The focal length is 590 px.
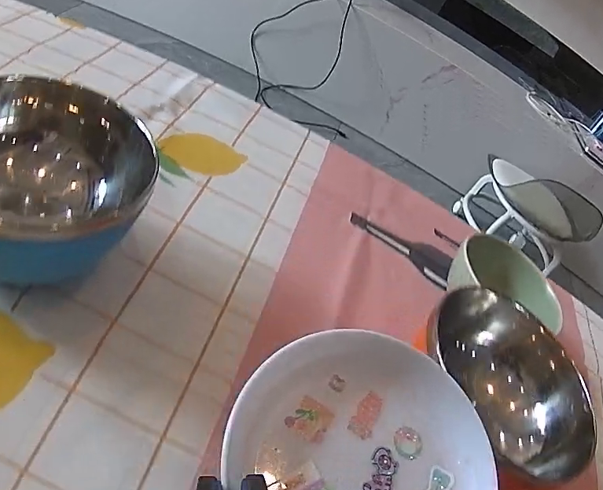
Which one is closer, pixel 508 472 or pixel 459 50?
pixel 508 472

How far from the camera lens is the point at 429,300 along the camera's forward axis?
1.409 feet

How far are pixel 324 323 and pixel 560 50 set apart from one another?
1.507m

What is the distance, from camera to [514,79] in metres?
1.567

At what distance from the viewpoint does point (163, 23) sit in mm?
1450

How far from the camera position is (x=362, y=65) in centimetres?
141.8

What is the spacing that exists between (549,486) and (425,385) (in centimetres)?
12.9

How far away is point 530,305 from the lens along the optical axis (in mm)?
432

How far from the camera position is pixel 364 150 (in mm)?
1457

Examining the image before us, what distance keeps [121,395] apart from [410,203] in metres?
0.332

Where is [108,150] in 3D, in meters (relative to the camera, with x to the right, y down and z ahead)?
(-0.101, -0.053, 0.300)

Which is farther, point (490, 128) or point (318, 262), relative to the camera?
point (490, 128)

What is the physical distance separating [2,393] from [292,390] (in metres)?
0.145

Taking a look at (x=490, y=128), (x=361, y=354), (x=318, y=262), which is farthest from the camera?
(x=490, y=128)

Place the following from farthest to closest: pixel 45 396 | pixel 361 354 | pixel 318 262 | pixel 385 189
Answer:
1. pixel 385 189
2. pixel 318 262
3. pixel 45 396
4. pixel 361 354

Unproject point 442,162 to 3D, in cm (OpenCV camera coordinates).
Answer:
(36.9, -22.4, 151.0)

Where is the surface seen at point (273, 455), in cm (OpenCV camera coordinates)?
(-0.8, 6.2, 16.7)

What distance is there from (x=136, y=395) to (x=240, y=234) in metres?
0.147

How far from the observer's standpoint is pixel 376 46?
1.384 metres

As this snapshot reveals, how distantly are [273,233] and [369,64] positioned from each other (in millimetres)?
1123

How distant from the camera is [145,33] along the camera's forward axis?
1430 mm

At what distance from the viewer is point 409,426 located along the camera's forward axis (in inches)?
7.43

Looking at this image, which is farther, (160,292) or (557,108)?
(557,108)
